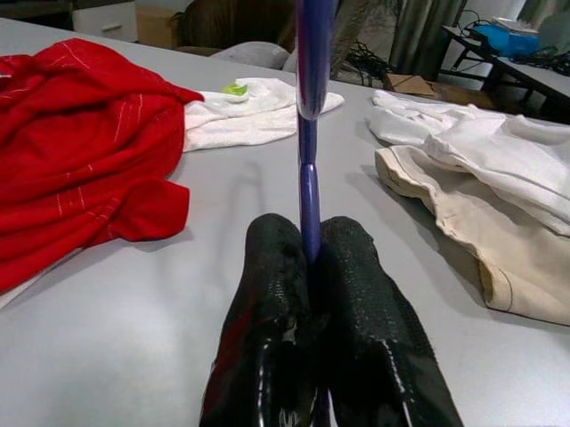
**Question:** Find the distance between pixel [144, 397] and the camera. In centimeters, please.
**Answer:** 17.8cm

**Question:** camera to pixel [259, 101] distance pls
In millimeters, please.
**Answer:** 519mm

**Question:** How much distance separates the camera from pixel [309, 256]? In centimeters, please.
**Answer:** 8.4cm

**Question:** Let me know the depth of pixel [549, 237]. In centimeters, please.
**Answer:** 30.0cm

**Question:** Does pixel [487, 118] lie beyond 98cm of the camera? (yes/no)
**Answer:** No

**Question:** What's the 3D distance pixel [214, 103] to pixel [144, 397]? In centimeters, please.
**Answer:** 36.5cm

